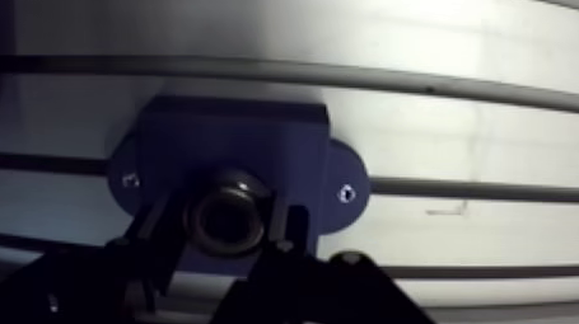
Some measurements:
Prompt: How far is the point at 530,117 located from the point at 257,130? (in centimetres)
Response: 12.7 centimetres.

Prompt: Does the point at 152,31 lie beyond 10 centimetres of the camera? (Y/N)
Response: Y.

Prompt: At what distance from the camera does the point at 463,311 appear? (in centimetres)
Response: 25.5 centimetres.

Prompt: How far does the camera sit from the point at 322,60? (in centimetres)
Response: 19.9 centimetres.

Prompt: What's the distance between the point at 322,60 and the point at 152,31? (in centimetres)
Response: 7.3 centimetres.

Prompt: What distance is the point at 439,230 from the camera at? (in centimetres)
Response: 23.3 centimetres.

